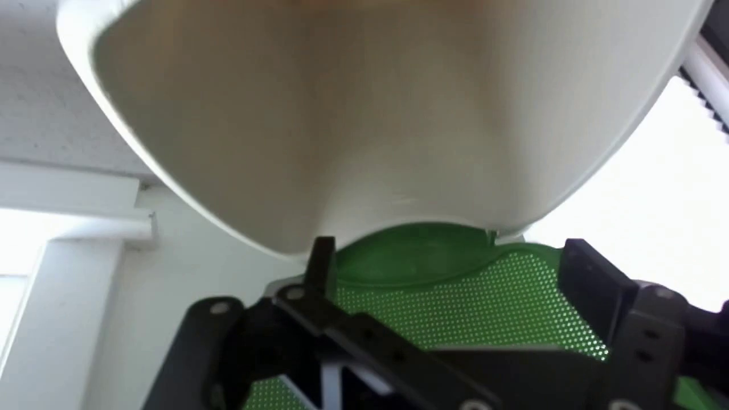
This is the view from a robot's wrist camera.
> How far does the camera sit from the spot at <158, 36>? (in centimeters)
20.1 cm
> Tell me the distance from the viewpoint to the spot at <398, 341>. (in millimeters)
91 mm
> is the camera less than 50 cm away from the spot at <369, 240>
Yes
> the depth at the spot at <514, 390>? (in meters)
0.085 m
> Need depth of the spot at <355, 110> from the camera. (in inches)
12.7 in
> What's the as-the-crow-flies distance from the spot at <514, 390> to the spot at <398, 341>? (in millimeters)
25 mm
